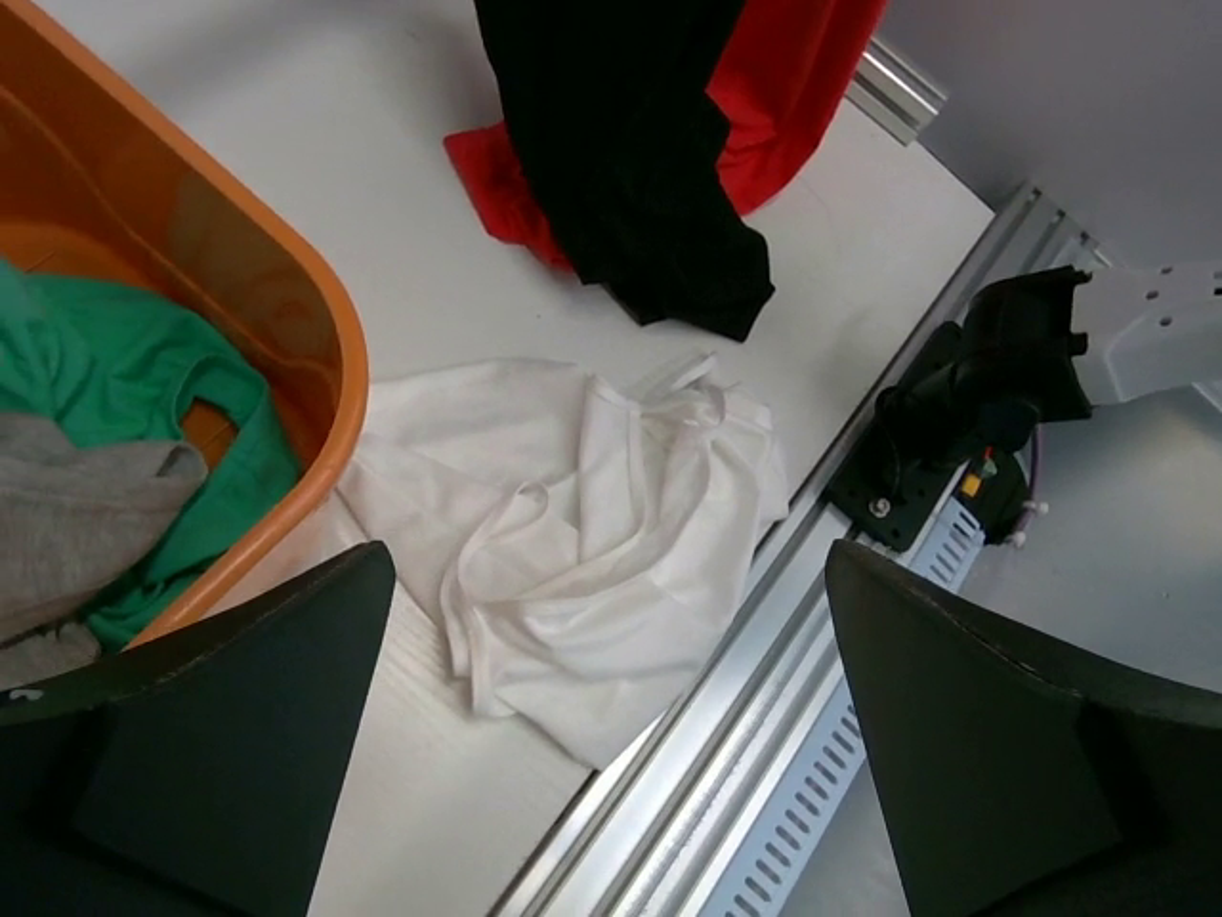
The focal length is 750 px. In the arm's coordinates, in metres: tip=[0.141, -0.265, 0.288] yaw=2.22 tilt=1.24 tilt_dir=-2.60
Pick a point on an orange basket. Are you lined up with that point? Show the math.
Orange basket: at (107, 191)
Spot straight below the gripper: (477, 663)
Offset right in the picture ≈ -0.186 m
Offset up in the picture ≈ 0.199 m
Picture right, in the arm's axes = (cos(yaw), sin(yaw)) = (cos(2.22), sin(2.22)) = (-0.605, 0.797)
Picture up, in the arm's axes = (-sin(yaw), cos(yaw)) = (-0.797, -0.605)
Move = offset right · picture right + offset up · picture up = -0.186 · (-0.605, 0.797) + 0.199 · (-0.797, -0.605) = (-0.046, -0.269) m
New position = tip + move = (0.141, -0.265) + (-0.046, -0.269) = (0.095, -0.534) m
Distance to move = √((-0.046)² + (-0.269)²) = 0.273 m
Lined up (within 0.02 m)? 0.273 ≥ 0.02, so no
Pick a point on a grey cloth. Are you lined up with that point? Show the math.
Grey cloth: at (83, 511)
Spot straight below the gripper: (477, 663)
Offset right in the picture ≈ -0.166 m
Offset up in the picture ≈ 0.049 m
Picture right, in the arm's axes = (cos(yaw), sin(yaw)) = (cos(2.22), sin(2.22)) = (-0.605, 0.797)
Picture up, in the arm's axes = (-sin(yaw), cos(yaw)) = (-0.797, -0.605)
Move = offset right · picture right + offset up · picture up = -0.166 · (-0.605, 0.797) + 0.049 · (-0.797, -0.605) = (0.061, -0.162) m
New position = tip + move = (0.141, -0.265) + (0.061, -0.162) = (0.202, -0.427) m
Distance to move = √(0.061² + (-0.162)²) = 0.173 m
Lined up (within 0.02 m)? 0.173 ≥ 0.02, so no
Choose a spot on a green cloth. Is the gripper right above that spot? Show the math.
Green cloth: at (111, 362)
Spot straight below the gripper: (477, 663)
Offset right in the picture ≈ -0.187 m
Offset up in the picture ≈ 0.137 m
Picture right, in the arm's axes = (cos(yaw), sin(yaw)) = (cos(2.22), sin(2.22)) = (-0.605, 0.797)
Picture up, in the arm's axes = (-sin(yaw), cos(yaw)) = (-0.797, -0.605)
Move = offset right · picture right + offset up · picture up = -0.187 · (-0.605, 0.797) + 0.137 · (-0.797, -0.605) = (0.004, -0.232) m
New position = tip + move = (0.141, -0.265) + (0.004, -0.232) = (0.145, -0.497) m
Distance to move = √(0.004² + (-0.232)²) = 0.232 m
Lined up (within 0.02 m)? 0.232 ≥ 0.02, so no
